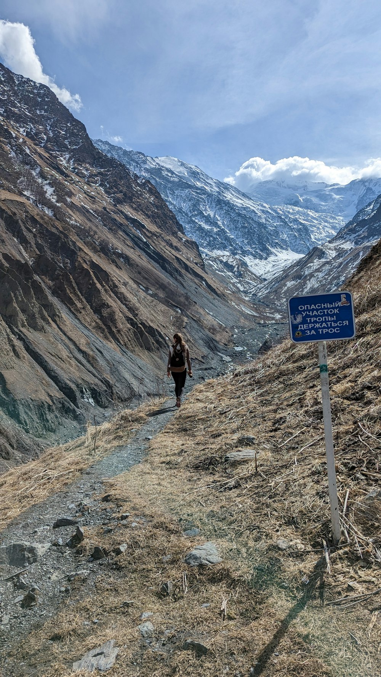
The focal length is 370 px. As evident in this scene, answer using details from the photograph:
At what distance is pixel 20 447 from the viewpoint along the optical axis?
1970 cm

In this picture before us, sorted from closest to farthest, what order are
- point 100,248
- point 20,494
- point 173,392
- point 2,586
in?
1. point 2,586
2. point 20,494
3. point 173,392
4. point 100,248

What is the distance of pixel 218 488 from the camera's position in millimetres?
4848

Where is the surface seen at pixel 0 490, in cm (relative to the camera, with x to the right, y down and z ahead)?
(-327, 261, 627)

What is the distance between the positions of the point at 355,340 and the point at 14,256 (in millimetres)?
30261

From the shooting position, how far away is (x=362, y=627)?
2.52 metres

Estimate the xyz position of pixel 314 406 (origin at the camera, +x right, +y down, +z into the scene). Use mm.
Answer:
(2009, 1108, 5914)

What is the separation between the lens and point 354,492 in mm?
3740

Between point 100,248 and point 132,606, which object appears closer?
point 132,606

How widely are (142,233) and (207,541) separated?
77.7m

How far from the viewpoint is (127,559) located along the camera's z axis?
12.2 ft

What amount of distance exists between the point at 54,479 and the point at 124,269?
50.3m

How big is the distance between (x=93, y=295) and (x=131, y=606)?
119 feet

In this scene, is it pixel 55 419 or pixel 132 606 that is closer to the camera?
pixel 132 606

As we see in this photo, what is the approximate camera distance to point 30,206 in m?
39.8

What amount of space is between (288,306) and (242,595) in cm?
255

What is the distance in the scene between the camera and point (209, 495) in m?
4.71

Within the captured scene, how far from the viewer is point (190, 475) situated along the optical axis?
5.41 m

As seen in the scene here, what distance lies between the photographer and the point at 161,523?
13.9ft

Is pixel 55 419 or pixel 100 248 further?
pixel 100 248

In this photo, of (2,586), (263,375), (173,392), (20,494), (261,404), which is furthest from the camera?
(173,392)

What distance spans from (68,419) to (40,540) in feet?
67.5

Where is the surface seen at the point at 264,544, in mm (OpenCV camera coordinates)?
(730, 2023, 3580)
